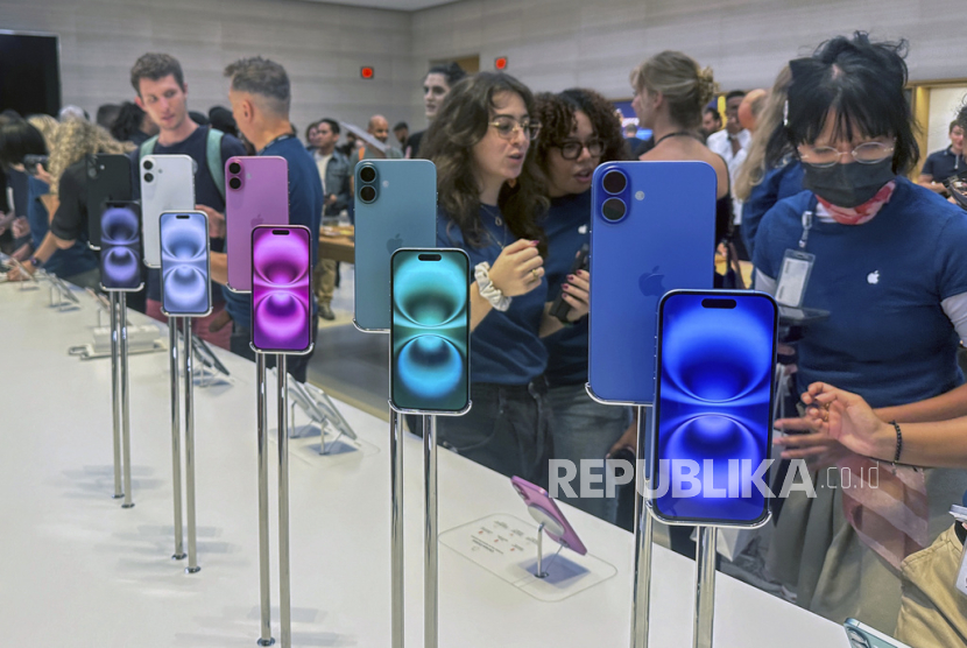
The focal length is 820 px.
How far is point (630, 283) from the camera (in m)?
0.652
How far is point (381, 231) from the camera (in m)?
0.858
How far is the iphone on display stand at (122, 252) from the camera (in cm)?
134.0
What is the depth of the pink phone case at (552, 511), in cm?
100.9
